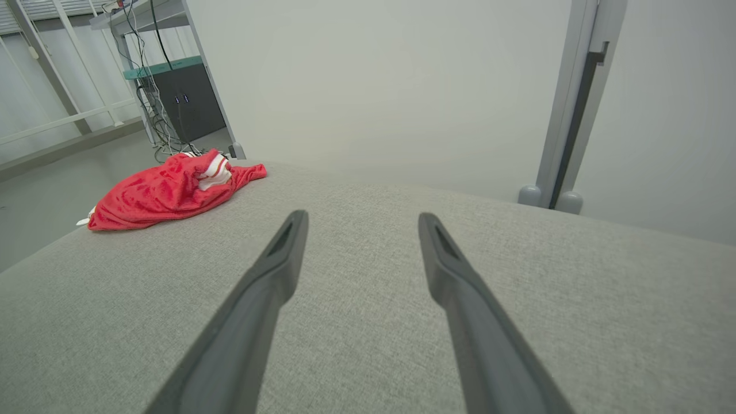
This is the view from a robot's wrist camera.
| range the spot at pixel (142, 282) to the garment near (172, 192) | 13.5 centimetres |
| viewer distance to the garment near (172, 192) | 35.9 centimetres |
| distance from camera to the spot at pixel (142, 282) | 26.6 centimetres |
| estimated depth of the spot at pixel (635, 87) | 40.1 centimetres |
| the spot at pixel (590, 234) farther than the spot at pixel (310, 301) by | 4.5 centimetres |
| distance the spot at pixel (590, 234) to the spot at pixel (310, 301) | 27.0 centimetres |
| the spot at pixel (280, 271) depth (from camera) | 7.8 centimetres |
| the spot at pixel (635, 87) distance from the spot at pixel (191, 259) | 63.9 centimetres |
